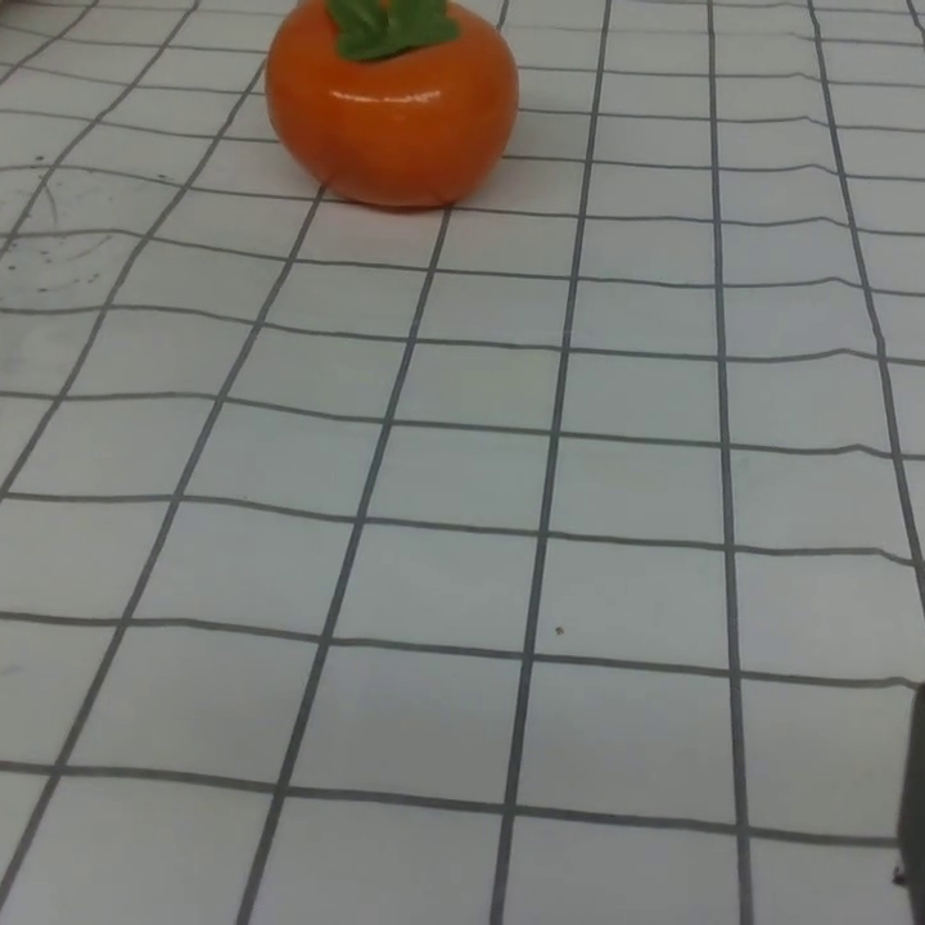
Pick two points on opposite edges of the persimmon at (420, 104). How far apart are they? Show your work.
Real size ~ 8.4 cm
Edge pixels: (267, 104), (518, 104)
Size in pixels = 518 - 267 = 251 px
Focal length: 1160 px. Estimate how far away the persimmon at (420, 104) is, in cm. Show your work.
Depth = focal length * real size / size in pixels = 1160 * 8.4 / 251 = 38.8 cm
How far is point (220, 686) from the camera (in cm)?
26.5
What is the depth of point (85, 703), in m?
0.261
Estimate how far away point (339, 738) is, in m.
0.255
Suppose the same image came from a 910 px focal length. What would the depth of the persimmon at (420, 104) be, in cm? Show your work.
Depth = focal length * real size / size in pixels = 910 * 8.4 / 251 = 30.5 cm
